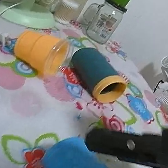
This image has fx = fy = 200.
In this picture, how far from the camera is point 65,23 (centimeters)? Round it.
about 61 centimeters
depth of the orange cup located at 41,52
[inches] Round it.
about 12 inches
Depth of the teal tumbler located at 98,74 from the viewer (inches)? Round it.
about 14 inches
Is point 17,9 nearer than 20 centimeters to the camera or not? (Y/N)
N
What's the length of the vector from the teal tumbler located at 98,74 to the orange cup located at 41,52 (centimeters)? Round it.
about 11 centimeters
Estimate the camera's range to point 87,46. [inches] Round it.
about 21 inches
